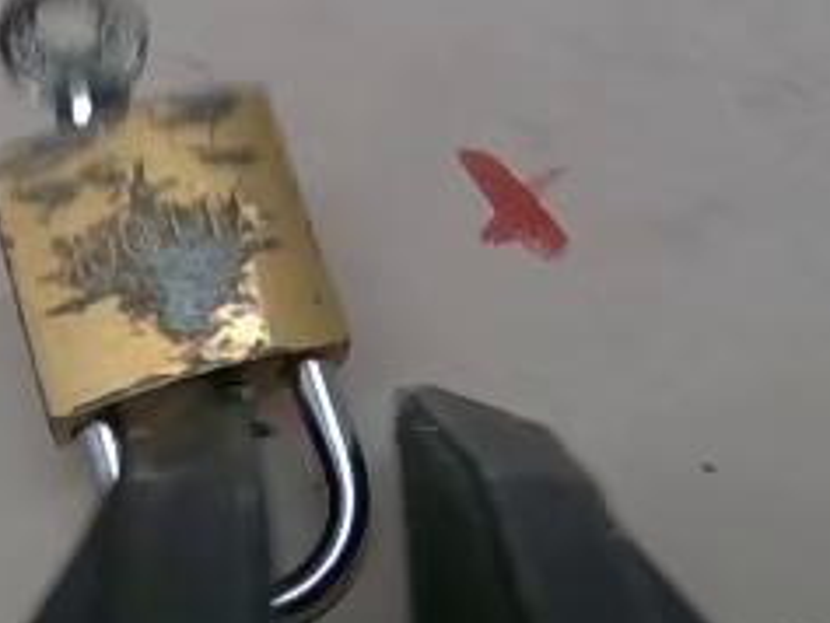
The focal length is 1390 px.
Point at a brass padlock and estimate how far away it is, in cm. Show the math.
Location: (162, 257)
Endpoints: (29, 339), (321, 256)
Size in pixels = sqrt((321 - 29)**2 + (339 - 256)**2) = 304 px
Real size ~ 2.5 cm
Distance from the camera = focal length * real size / size in pixels = 1390 * 2.5 / 304 = 11.4 cm
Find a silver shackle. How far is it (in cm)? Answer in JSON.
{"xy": [330, 530], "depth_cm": 10.6}
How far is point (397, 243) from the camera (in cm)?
13.5
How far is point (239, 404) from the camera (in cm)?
11.0
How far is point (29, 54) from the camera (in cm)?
14.9
